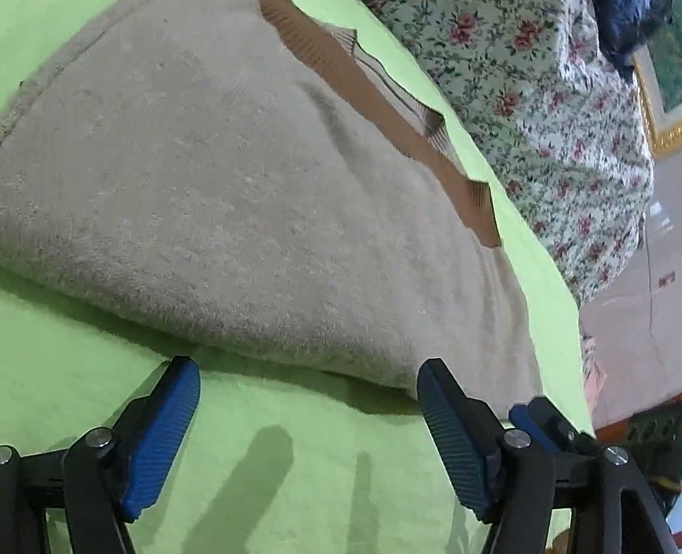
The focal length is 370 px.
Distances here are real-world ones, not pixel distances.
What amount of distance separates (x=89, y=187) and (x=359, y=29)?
392 mm

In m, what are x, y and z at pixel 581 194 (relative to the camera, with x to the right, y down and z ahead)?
(0.538, -0.177, 0.698)

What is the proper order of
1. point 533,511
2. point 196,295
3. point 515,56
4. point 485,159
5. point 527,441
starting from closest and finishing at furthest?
1. point 533,511
2. point 527,441
3. point 196,295
4. point 515,56
5. point 485,159

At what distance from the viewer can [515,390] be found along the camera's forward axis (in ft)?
0.969

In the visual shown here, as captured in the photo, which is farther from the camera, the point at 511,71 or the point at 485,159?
the point at 485,159

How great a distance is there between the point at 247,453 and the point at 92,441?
2.72 inches

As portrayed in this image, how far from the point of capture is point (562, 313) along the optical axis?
2.294 feet

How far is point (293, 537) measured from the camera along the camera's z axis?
0.402 feet

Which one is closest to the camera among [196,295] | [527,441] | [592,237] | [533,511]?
[533,511]

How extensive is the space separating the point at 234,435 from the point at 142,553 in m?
0.057

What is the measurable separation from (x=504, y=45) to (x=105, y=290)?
585 mm

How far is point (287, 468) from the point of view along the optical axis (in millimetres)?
137

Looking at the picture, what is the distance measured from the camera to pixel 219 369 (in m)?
0.134

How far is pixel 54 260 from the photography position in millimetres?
80

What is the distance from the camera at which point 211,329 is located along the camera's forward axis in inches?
4.48

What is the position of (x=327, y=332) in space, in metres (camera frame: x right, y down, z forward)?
(-0.005, 0.021, 0.140)

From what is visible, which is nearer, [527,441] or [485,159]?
[527,441]

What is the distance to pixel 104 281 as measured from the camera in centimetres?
9.0

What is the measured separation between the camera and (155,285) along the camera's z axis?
0.326 feet

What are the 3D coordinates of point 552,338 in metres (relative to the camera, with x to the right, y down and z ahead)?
(0.363, 0.106, 0.565)

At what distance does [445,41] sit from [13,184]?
0.550m

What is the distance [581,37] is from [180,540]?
0.750 m

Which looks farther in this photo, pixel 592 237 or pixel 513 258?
pixel 592 237
